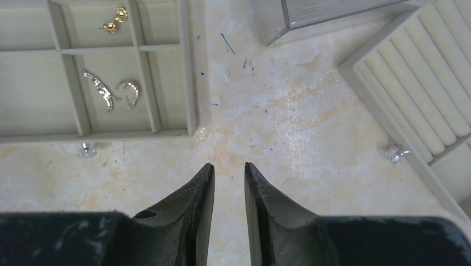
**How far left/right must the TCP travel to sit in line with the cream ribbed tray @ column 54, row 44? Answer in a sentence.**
With respect to the gripper tips, the lateral displacement of the cream ribbed tray @ column 54, row 44 is 6.4 in to the left.

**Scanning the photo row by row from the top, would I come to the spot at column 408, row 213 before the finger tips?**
No.

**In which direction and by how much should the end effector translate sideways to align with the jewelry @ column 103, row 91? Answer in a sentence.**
Seen from the wrist camera, the jewelry @ column 103, row 91 is offset from the fingertips by 5.2 in to the left.

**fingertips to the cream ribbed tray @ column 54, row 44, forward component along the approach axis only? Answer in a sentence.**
Only counting the approach direction, the cream ribbed tray @ column 54, row 44 is forward of the fingertip plane by 4.9 in.

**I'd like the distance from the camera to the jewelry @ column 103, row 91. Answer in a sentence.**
The jewelry @ column 103, row 91 is at a depth of 9.7 in.

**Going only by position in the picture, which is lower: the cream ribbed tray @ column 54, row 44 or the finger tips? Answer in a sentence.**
The finger tips are lower in the picture.

